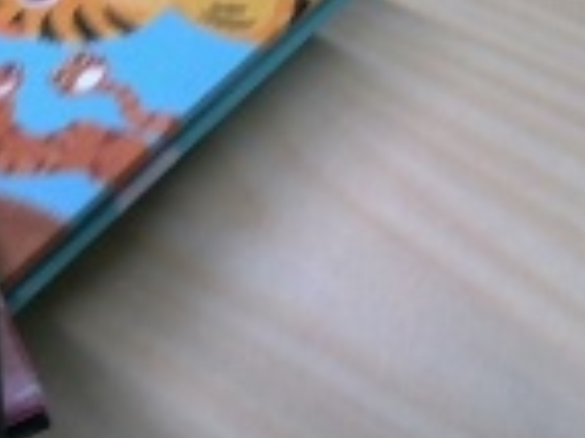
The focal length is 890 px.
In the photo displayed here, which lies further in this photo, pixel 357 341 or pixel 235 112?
pixel 235 112

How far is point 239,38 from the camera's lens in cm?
14.5

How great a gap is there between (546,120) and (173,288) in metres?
0.08

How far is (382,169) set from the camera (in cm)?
16.9

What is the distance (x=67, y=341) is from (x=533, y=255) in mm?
82

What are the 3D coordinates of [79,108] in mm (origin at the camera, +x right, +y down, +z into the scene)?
(-33, -17, 135)

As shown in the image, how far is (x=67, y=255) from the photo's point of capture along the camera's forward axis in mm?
128

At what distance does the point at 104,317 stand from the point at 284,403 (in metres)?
0.03

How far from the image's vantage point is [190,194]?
164mm

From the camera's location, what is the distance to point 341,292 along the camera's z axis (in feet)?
0.50

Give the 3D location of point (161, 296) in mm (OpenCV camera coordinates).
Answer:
(-23, 13, 152)

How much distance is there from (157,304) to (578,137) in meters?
0.09

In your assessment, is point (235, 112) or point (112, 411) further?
point (235, 112)

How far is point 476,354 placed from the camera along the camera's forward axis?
149 millimetres

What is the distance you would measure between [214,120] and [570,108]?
2.97 inches

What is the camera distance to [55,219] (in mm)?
124

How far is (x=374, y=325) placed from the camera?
5.93 inches

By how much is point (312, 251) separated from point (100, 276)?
3.8 centimetres

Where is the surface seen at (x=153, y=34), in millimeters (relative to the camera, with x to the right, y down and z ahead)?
(-23, -30, 145)

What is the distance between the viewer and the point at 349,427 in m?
0.14

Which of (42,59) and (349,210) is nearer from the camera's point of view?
(42,59)
